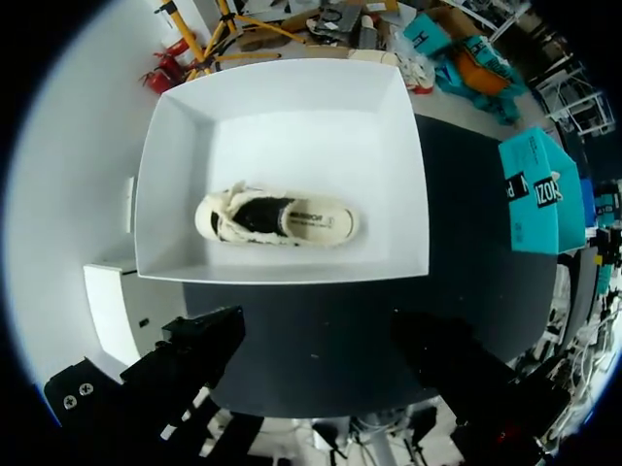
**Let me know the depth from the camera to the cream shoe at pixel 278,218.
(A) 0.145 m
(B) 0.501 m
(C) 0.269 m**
C

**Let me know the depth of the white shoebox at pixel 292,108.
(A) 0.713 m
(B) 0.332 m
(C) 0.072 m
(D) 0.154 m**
B

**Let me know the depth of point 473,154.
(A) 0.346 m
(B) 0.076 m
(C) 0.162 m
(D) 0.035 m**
A

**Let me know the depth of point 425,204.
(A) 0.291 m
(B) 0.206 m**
B

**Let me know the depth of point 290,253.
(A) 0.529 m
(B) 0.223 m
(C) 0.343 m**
C

